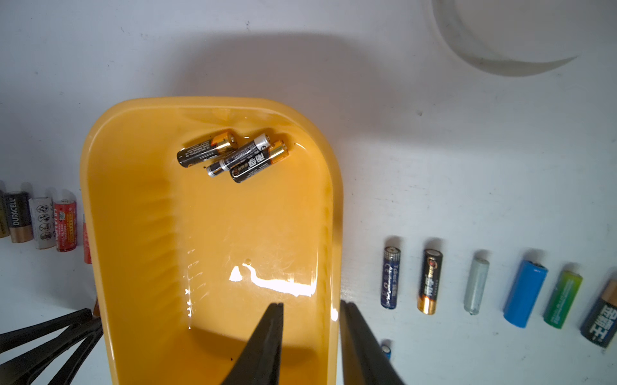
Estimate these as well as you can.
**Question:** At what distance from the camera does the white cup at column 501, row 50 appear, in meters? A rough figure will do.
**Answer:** 0.15 meters.

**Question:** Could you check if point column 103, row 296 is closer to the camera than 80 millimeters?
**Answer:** No.

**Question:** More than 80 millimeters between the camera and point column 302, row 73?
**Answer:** Yes.

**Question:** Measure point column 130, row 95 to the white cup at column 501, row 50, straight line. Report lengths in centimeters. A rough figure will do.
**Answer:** 29 centimeters.

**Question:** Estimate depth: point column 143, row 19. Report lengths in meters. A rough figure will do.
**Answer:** 0.18 meters.

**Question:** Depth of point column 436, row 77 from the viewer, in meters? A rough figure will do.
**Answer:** 0.16 meters.

